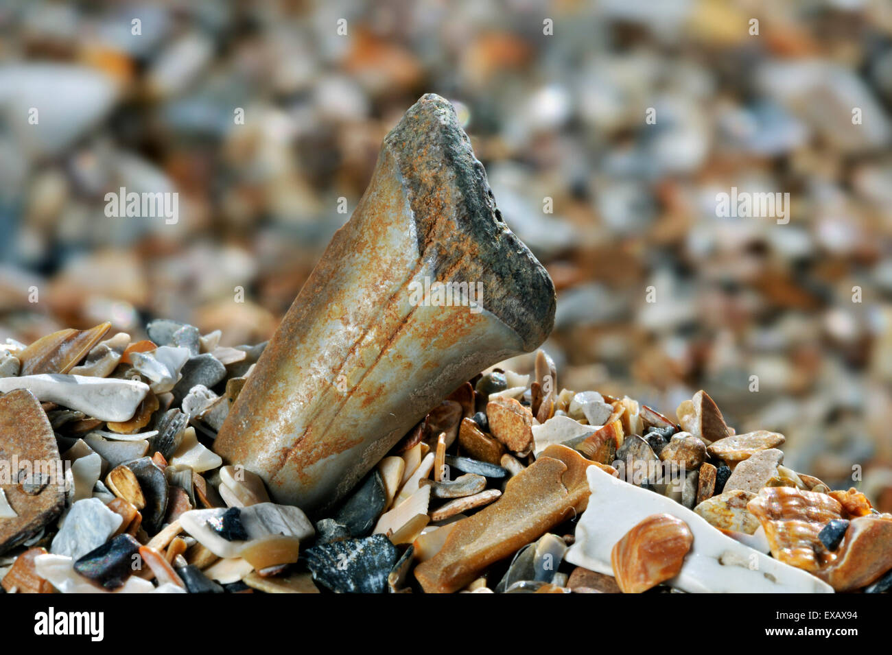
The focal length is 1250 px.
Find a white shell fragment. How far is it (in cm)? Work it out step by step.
Position in the image: (702, 557)
Opposite edges: (584, 511), (830, 592)
Size in pixels = sqrt((830 - 584)^2 + (592 - 511)^2) = 259 px
True size ≈ 1.9 cm
Depth = focal length * true size / size in pixels = 1250 * 1.9 / 259 = 9.2 cm
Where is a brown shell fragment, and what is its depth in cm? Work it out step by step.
Position in the image: (509, 520)
Opposite edges: (424, 587), (586, 461)
Size in pixels = sqrt((586 - 424)^2 + (587 - 461)^2) = 205 px
True size ≈ 1.6 cm
Depth = focal length * true size / size in pixels = 1250 * 1.6 / 205 = 9.8 cm
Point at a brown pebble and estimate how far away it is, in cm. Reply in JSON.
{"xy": [510, 423], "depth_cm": 10.8}
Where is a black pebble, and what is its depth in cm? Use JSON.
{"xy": [110, 562], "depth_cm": 9.1}
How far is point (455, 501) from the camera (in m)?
0.101
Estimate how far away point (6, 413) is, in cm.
9.9
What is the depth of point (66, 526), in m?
0.093
